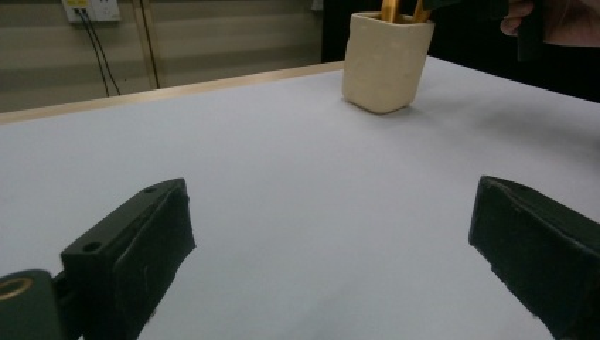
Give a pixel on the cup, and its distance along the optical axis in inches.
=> (385, 60), 13.8 inches
